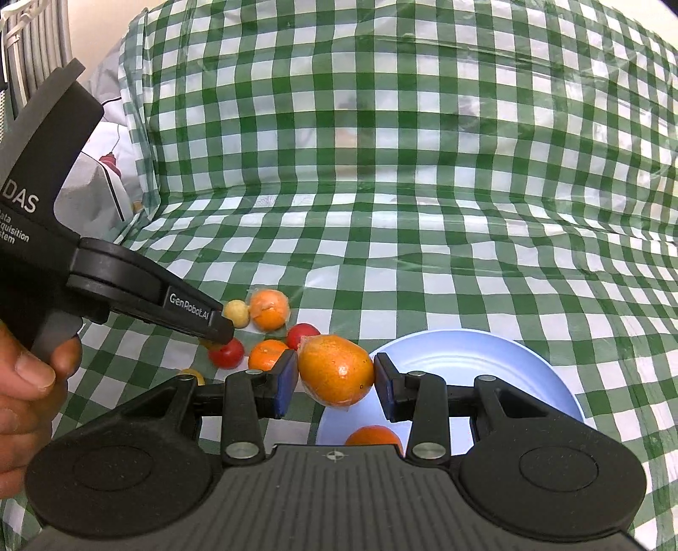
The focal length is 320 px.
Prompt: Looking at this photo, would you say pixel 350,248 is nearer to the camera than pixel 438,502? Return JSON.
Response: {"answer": false}

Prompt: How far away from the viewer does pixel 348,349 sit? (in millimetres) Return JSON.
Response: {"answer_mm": 135}

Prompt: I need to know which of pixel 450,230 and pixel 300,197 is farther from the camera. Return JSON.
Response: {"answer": "pixel 300,197"}

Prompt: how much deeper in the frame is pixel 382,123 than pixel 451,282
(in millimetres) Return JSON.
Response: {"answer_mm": 100}

